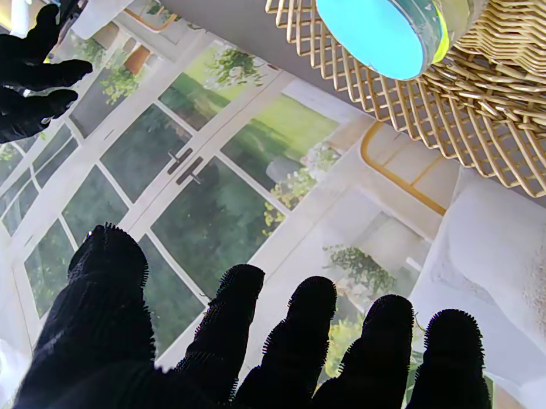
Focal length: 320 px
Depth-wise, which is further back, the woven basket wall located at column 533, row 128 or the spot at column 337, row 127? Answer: spot at column 337, row 127
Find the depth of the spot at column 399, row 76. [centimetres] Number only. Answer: 22.0
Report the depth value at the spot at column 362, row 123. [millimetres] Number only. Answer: 562
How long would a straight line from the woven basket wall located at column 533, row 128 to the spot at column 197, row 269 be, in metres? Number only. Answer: 0.495
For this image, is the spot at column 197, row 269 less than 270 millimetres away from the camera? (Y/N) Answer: N
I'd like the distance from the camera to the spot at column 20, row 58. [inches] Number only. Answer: 11.1
